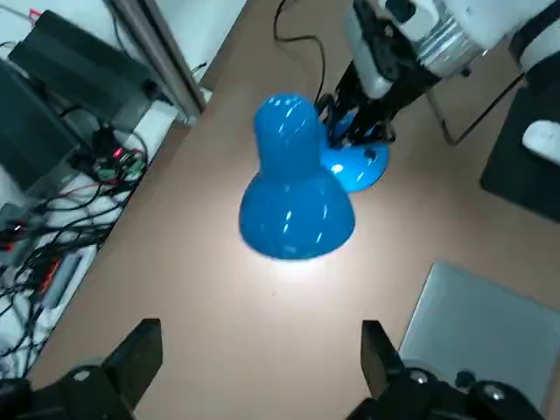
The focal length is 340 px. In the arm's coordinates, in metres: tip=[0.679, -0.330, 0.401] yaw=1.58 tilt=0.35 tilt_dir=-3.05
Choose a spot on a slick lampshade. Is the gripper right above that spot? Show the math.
Slick lampshade: at (296, 197)
Going straight down, the gripper lands at: (288, 300)
Offset right in the picture ≈ 0.015 m
Offset up in the picture ≈ 0.092 m
Picture right, in the arm's axes = (cos(yaw), sin(yaw)) = (cos(1.58), sin(1.58)) = (-0.009, 1.000)
Picture up, in the arm's axes = (-sin(yaw), cos(yaw)) = (-1.000, -0.009)
Move = offset right × picture right + offset up × picture up = 0.015 × (-0.009, 1.000) + 0.092 × (-1.000, -0.009) = (-0.092, 0.014) m
Target = tip + move = (0.679, -0.330) + (-0.092, 0.014) = (0.587, -0.316) m
Distance to move = √((-0.092)² + 0.014²) = 0.093 m
Lined up (within 0.02 m)? 0.093 ≥ 0.02, so no
